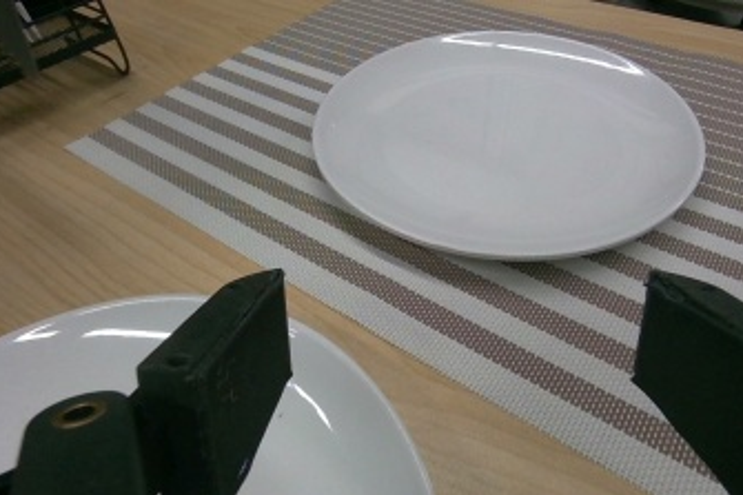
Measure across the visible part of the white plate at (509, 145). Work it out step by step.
Real size ~ 19.4 cm
Edges: (313, 145), (701, 145)
Size in the image = 701 - 313 = 388 px
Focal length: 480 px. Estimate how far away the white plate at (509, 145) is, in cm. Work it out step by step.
Distance from the camera = focal length * real size / size in the image = 480 * 19.4 / 388 = 24.0 cm
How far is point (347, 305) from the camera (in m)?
0.203
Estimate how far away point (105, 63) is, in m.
0.353
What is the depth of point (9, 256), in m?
0.229
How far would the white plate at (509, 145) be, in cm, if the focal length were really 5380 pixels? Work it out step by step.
Distance from the camera = focal length * real size / size in the image = 5380 * 19.4 / 388 = 269.0 cm
